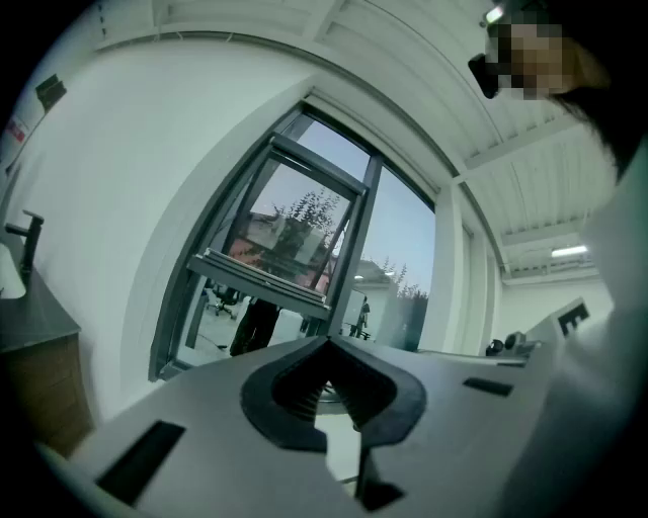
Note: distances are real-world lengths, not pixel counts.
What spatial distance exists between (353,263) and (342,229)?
24.0 centimetres

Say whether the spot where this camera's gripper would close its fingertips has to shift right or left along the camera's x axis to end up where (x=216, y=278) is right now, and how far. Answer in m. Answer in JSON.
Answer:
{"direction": "left", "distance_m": 0.516}

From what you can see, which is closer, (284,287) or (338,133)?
(284,287)

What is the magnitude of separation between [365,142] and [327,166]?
2.267 ft

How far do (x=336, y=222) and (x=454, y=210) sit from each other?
3.934ft

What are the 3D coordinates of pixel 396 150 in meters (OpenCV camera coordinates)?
(0.651, -1.026, 1.172)

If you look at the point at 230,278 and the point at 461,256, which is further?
the point at 461,256

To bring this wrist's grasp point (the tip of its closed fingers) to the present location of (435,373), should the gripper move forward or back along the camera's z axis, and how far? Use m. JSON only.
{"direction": "back", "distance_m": 0.063}

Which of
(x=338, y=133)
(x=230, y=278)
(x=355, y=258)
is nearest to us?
(x=230, y=278)

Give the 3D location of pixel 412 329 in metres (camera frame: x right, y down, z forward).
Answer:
(0.833, 0.674, 1.293)

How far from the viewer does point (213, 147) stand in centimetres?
40.7

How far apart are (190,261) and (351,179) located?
3.473ft

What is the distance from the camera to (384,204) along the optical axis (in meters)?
1.26

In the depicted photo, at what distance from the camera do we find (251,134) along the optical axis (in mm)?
613

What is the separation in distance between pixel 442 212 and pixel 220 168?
179.6 cm

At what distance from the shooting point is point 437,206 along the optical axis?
1353 millimetres

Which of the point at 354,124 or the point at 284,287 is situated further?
the point at 354,124

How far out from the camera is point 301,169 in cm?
89.7

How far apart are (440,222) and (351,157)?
3.451 ft

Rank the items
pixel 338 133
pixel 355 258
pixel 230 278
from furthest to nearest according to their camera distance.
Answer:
pixel 338 133, pixel 355 258, pixel 230 278

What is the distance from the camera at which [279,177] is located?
0.89m

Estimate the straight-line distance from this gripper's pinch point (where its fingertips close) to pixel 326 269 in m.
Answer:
0.79

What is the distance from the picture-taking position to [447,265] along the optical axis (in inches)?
42.77

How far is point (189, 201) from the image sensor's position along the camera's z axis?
17.58 inches

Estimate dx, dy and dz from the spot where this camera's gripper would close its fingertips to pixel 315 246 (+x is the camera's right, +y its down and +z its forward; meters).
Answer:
(-0.075, -0.136, 0.809)

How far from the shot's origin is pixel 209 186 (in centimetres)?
53.1

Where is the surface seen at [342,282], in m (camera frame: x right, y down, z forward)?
(0.089, 0.125, 0.825)
